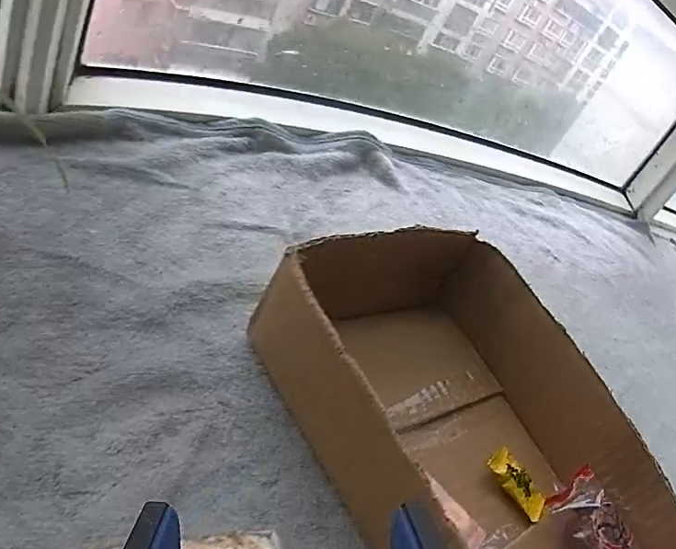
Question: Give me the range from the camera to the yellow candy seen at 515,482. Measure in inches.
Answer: 11.5 inches

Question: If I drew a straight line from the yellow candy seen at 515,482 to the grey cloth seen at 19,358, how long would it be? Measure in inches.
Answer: 10.6 inches

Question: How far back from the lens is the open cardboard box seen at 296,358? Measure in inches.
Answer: 10.2 inches

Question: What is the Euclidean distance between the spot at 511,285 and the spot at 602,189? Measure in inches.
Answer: 22.6 inches

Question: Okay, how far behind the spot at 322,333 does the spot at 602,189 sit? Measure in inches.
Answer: 22.9 inches

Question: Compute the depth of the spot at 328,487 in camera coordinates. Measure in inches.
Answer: 10.0 inches

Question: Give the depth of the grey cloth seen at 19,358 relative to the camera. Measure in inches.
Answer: 9.0 inches

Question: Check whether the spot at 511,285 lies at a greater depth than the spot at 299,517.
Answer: Yes

